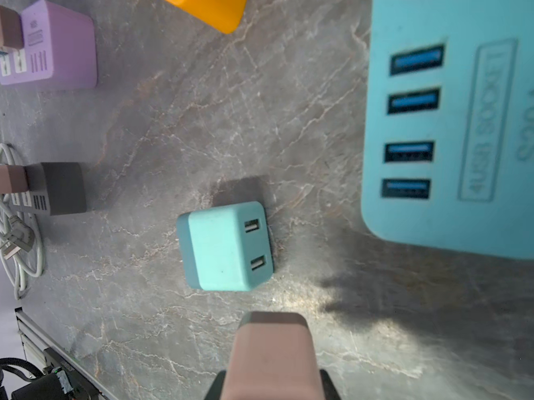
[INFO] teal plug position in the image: [226, 246]
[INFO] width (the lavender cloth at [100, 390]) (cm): Not in the image
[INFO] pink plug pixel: [272, 366]
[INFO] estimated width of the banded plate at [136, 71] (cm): No banded plate in this image
